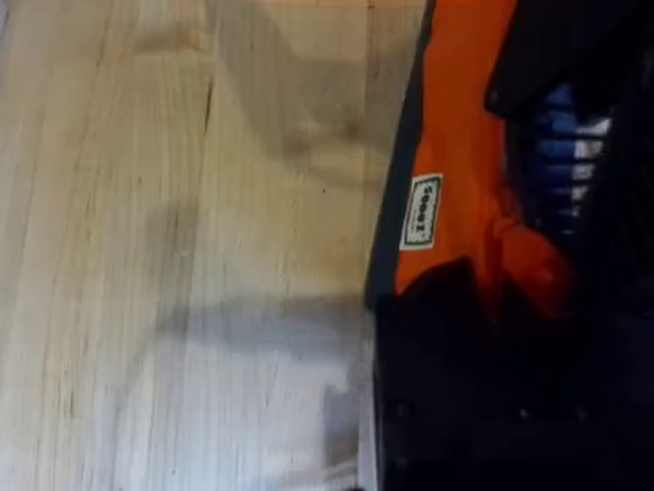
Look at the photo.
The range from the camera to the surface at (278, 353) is 26.5 cm.
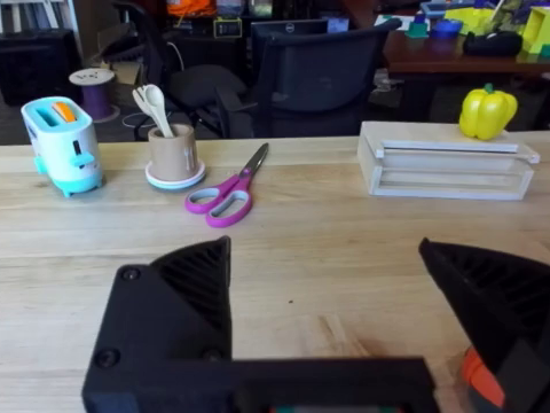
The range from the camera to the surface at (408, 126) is 56.1 cm.
